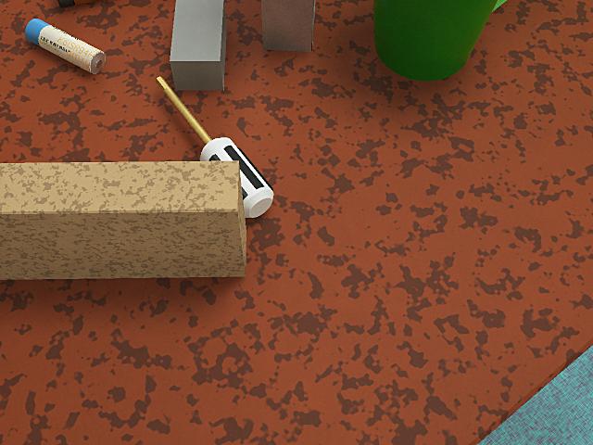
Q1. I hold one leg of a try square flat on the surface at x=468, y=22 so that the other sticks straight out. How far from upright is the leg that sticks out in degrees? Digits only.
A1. 83

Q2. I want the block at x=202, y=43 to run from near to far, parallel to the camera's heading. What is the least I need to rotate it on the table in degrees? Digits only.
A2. 1

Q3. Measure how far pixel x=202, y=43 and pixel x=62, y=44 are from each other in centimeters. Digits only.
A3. 8.5

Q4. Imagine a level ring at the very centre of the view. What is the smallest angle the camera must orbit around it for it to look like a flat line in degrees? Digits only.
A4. 61

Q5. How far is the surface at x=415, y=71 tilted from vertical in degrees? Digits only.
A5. 7

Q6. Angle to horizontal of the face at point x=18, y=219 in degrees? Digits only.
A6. 90

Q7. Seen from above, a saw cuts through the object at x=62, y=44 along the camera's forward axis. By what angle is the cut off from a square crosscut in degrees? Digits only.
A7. 32

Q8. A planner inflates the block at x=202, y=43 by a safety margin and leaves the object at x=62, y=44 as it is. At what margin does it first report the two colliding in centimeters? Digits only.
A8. 4.2

